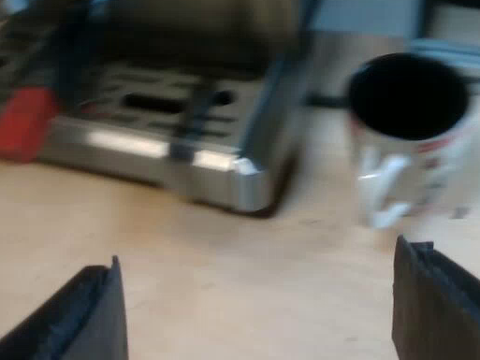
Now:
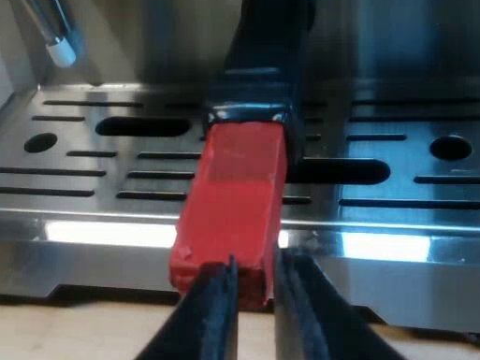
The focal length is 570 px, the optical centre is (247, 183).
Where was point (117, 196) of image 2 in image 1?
hidden
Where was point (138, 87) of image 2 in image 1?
hidden
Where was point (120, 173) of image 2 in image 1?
hidden
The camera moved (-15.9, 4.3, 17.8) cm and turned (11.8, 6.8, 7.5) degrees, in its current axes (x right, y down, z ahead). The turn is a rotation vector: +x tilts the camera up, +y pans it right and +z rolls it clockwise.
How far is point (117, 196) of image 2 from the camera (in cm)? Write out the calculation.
Match in image 1: hidden, so can't triangulate
Depth by eye ~ 29.1 cm
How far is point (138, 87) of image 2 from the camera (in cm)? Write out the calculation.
Match in image 1: hidden, so can't triangulate
Depth by eye ~ 36.9 cm
